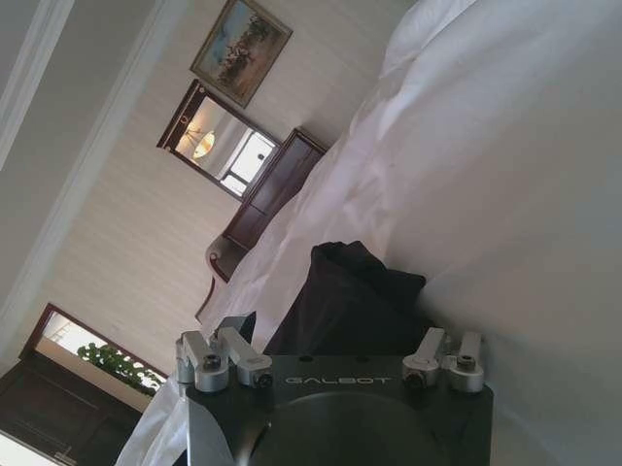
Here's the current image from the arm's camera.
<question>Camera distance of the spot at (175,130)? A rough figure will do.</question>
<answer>About 352 centimeters from the camera.</answer>
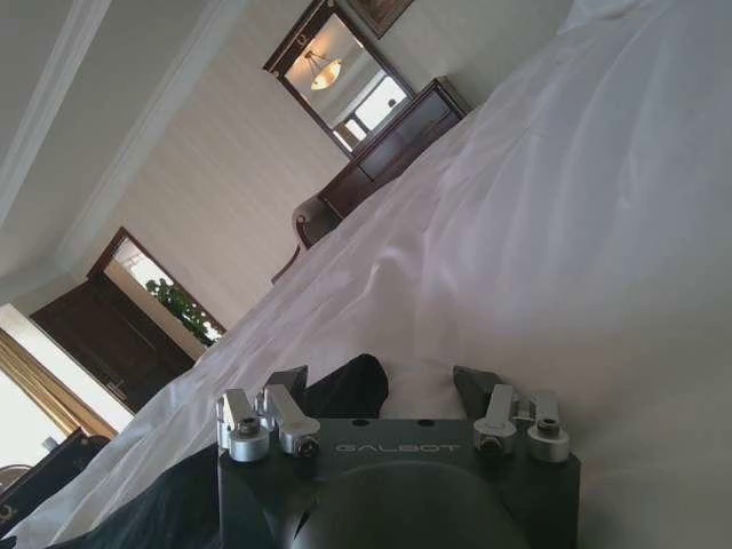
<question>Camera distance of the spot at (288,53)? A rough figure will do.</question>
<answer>About 329 centimeters from the camera.</answer>
